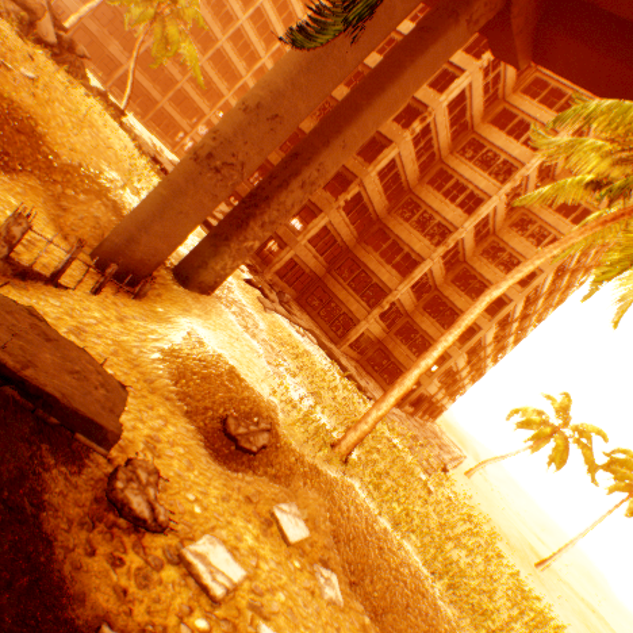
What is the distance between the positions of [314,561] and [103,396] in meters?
5.78

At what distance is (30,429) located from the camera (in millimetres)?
5508

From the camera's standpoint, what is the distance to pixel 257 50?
163 feet

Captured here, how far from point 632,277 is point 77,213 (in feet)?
60.6

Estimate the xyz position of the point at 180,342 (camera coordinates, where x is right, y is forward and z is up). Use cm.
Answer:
(-368, 1191, -73)

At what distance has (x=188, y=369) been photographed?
11.0 metres

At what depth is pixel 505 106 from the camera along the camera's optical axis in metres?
30.2

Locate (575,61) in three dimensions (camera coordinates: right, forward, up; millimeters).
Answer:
(10200, 16838, 10004)

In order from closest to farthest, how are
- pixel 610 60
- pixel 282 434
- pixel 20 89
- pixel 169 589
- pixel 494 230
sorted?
pixel 169 589 → pixel 282 434 → pixel 20 89 → pixel 610 60 → pixel 494 230

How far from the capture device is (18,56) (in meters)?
15.0

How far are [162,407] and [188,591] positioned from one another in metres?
4.35

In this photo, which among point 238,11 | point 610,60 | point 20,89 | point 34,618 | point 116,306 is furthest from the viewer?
point 238,11

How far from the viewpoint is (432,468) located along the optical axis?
2176cm

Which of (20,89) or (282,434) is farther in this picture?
(20,89)

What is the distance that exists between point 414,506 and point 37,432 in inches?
486

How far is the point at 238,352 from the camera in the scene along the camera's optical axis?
13.9 m

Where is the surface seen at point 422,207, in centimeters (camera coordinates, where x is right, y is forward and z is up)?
(753, 3038, 765)

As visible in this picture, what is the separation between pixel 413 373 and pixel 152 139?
34417mm

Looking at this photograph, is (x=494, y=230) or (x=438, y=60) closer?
(x=438, y=60)

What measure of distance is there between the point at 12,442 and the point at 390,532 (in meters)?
9.51

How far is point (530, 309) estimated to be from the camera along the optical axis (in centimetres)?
3806

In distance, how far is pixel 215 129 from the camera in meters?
12.9
